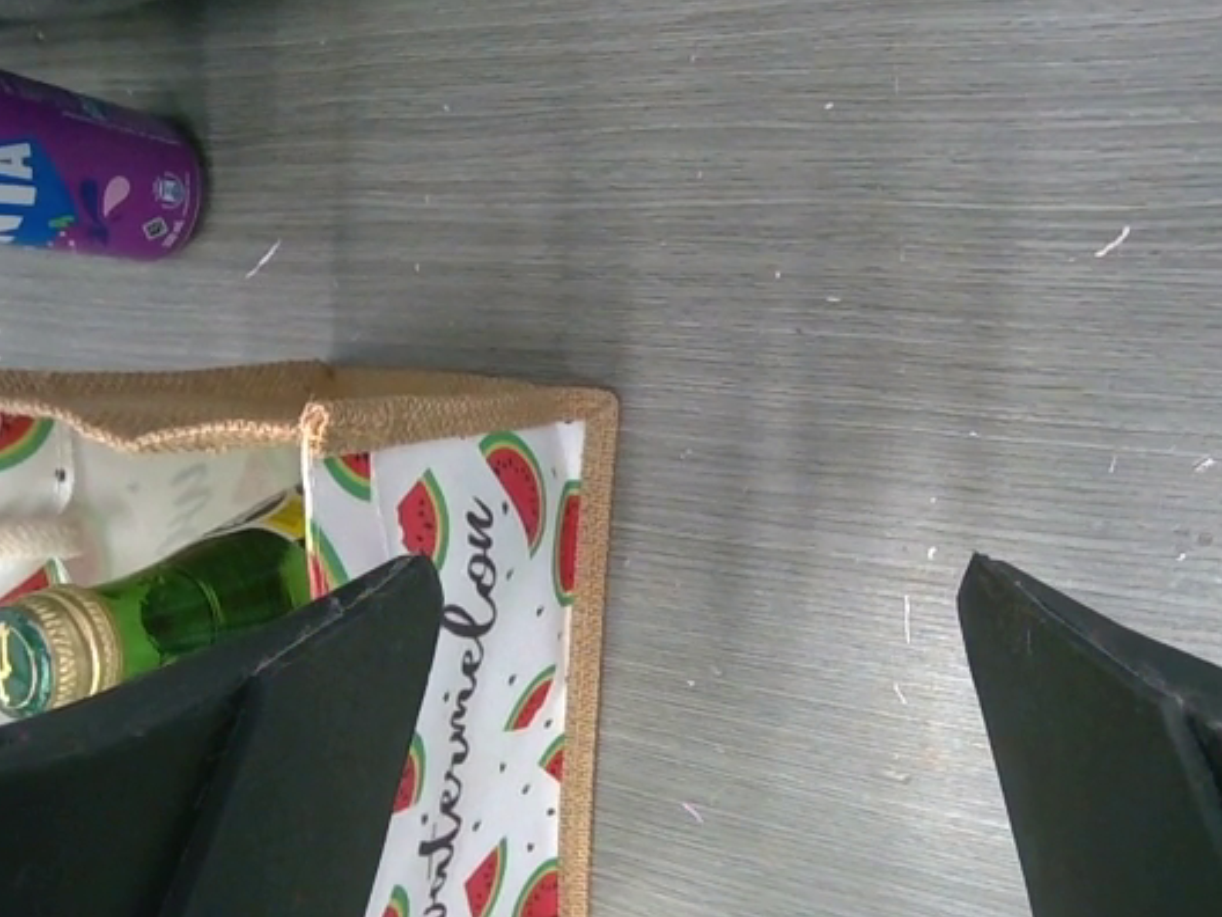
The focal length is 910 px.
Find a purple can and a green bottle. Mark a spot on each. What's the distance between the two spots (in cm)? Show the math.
Purple can: at (86, 174), depth: about 35.1 cm
Green bottle: at (61, 644), depth: about 19.0 cm
Offset across the image: about 18.5 cm
Depth offset = 35.1 - 19.0 = 16.1 cm
Straight-line distance = sqrt(offset across the image^2 + depth offset^2) = sqrt(18.5^2 + 16.1^2) = 24.5 cm
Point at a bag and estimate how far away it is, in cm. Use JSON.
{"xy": [482, 475], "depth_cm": 26.6}
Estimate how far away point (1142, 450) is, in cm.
27.9
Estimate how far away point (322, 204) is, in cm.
38.3
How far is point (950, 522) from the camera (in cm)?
30.2
